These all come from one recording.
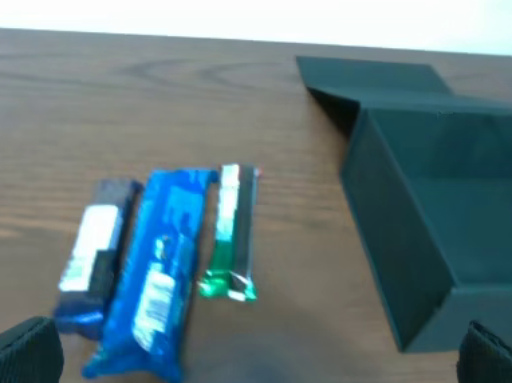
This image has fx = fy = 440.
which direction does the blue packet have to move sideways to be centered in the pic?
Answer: right
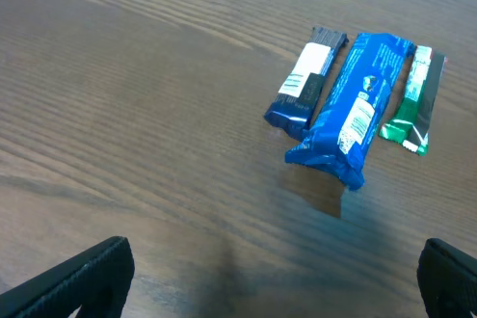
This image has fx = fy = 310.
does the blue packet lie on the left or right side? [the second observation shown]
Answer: right
